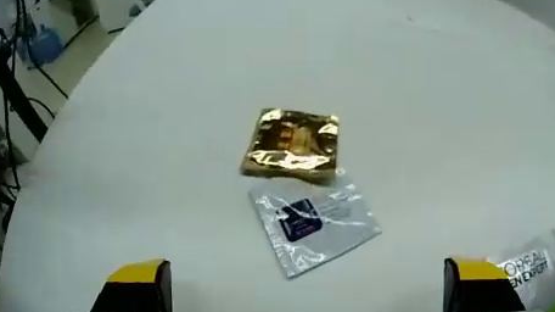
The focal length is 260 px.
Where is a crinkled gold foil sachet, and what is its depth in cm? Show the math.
Pixel: (291, 145)
Endpoints: (250, 140), (337, 151)
Size in pixels = sqrt((337 - 250)^2 + (151 - 140)^2) = 88 px
Physical size ≈ 6.4 cm
Distance = focal length * physical size / size in pixels = 260 * 6.4 / 88 = 18.9 cm
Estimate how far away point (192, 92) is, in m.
0.222
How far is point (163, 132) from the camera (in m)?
0.191
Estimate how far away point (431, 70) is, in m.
0.262
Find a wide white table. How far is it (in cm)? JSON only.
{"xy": [397, 72], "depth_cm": 25.1}
